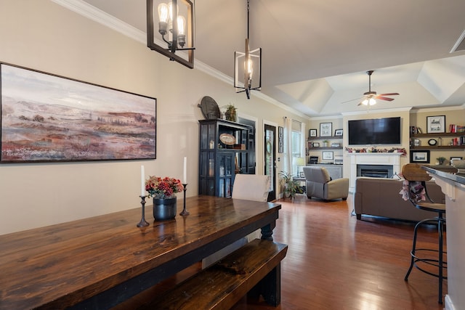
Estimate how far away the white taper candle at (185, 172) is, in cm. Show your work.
Opposite edges: (185, 156), (184, 184)
True size ≈ 21.7 cm
Apparent size = √((185 − 184)² + (184 − 156)²) = 28 px
Focal length ≈ 240 px
Depth = focal length × true size / apparent size = 240 × 21.7 / 28 = 186.0 cm
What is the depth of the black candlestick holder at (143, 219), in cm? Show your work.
Opposite edges: (142, 195), (142, 227)
True size ≈ 20.1 cm
Apparent size = 227 − 195 = 32 px
Depth = focal length × true size / apparent size = 240 × 20.1 / 32 = 150.8 cm
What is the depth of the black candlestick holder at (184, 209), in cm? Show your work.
Opposite edges: (184, 183), (184, 216)
True size ≈ 25.3 cm
Apparent size = 216 − 183 = 33 px
Depth = focal length × true size / apparent size = 240 × 25.3 / 33 = 184.0 cm
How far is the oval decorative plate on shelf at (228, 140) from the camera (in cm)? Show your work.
Opposite edges: (219, 139), (235, 139)
True size ≈ 25.9 cm
Apparent size = 235 − 219 = 16 px
Depth = focal length × true size / apparent size = 240 × 25.9 / 16 = 388.5 cm
